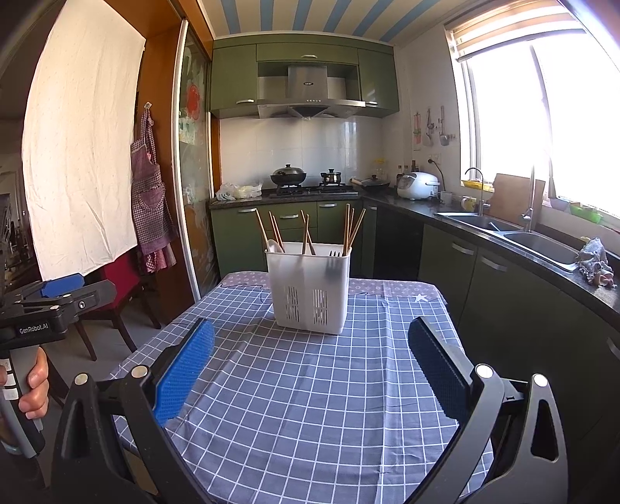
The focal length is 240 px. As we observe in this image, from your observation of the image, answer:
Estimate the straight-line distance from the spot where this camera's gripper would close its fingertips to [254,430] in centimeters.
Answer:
22.6

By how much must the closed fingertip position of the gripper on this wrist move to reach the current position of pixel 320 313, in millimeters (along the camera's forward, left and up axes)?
(289, -21, -67)

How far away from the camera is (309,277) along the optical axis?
396mm

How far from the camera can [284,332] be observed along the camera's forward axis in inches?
17.45

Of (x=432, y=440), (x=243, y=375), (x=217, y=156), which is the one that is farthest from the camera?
(x=217, y=156)

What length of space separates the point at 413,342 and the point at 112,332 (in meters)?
2.130

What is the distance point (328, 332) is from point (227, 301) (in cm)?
27.2

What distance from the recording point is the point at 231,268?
200.9cm

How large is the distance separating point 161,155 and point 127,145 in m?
0.244

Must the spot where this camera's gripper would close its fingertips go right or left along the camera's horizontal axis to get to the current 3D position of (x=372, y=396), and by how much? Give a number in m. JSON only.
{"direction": "right", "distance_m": 0.090}

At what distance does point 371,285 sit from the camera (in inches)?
23.73

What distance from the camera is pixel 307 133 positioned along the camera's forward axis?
219.6 centimetres

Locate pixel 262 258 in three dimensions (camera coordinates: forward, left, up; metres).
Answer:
(2.014, 0.391, -0.022)

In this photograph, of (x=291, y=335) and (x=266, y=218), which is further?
(x=266, y=218)

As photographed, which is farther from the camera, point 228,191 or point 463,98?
point 228,191

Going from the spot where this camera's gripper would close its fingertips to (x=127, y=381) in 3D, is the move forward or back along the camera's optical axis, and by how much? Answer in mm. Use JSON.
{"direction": "back", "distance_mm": 73}

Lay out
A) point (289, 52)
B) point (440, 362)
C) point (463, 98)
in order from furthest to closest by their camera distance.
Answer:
point (289, 52), point (463, 98), point (440, 362)

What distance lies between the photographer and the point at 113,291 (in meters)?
0.146

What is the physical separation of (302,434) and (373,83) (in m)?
2.455

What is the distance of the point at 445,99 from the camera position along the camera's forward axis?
4.316 feet

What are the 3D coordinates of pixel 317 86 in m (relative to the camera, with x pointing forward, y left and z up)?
(1.786, -0.090, 1.550)

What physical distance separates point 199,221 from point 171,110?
81.4cm

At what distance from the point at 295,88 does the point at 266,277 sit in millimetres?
1911

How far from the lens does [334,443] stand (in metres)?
0.221

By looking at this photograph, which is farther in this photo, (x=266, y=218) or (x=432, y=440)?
(x=266, y=218)

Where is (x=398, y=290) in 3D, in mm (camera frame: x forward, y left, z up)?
(570, -228, -89)

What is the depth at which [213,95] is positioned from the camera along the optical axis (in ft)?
5.279
